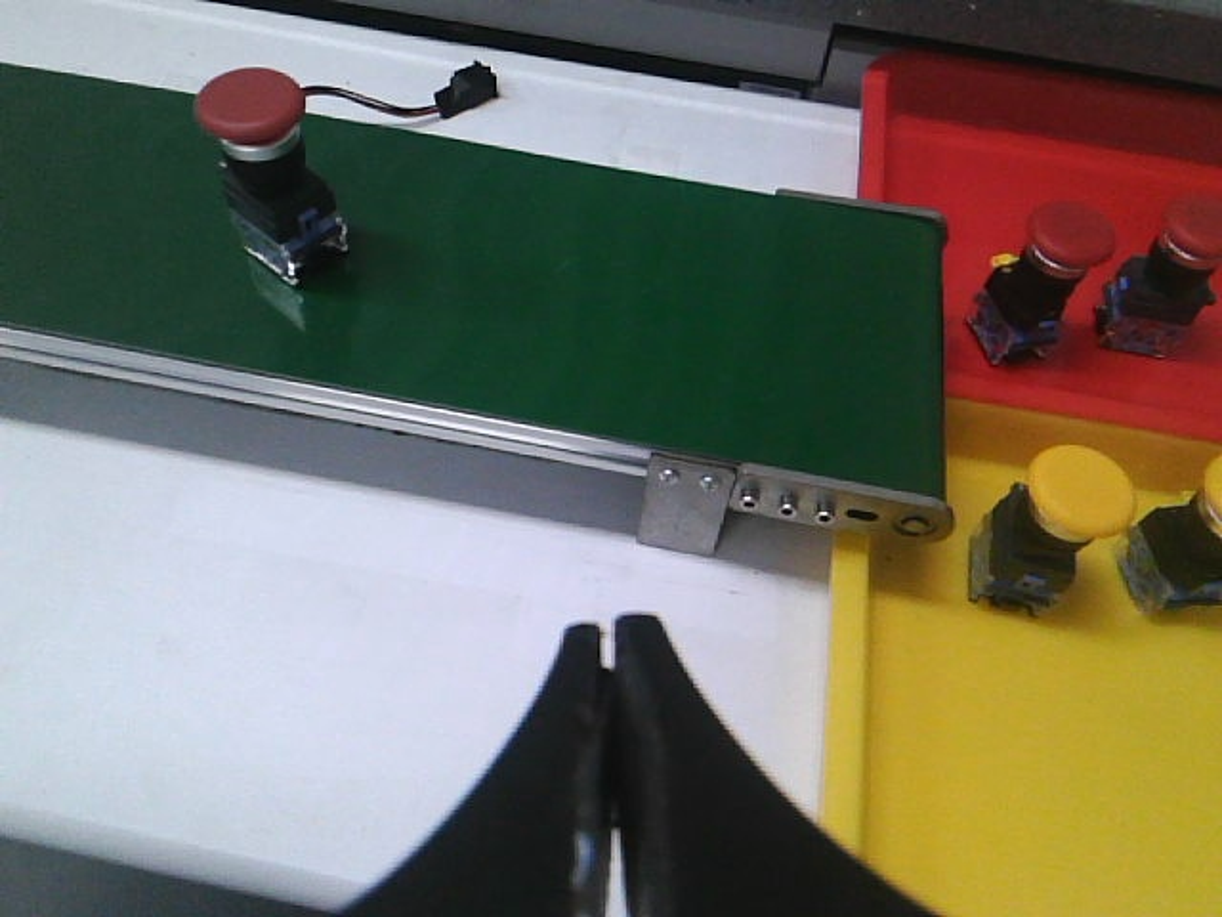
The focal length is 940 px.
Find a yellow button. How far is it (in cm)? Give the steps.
Pixel: (1083, 501)
Endpoints: (1034, 503), (1128, 479)
Size in pixels = sqrt((1128 - 1034)^2 + (503 - 479)^2) = 97 px
True size ≈ 3.6 cm
Depth = focal length * true size / size in pixels = 940 * 3.6 / 97 = 34.9 cm
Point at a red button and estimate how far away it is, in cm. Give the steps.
Pixel: (249, 106)
Endpoints: (195, 106), (304, 106)
Size in pixels = 304 - 195 = 109 px
True size ≈ 3.7 cm
Depth = focal length * true size / size in pixels = 940 * 3.7 / 109 = 31.9 cm
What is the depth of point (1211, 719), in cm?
36.8
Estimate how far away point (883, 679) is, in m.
0.373
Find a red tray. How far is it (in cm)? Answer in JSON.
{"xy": [978, 142], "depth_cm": 56.2}
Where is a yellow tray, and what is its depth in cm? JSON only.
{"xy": [1024, 765], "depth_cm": 35.5}
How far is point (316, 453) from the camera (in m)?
0.425
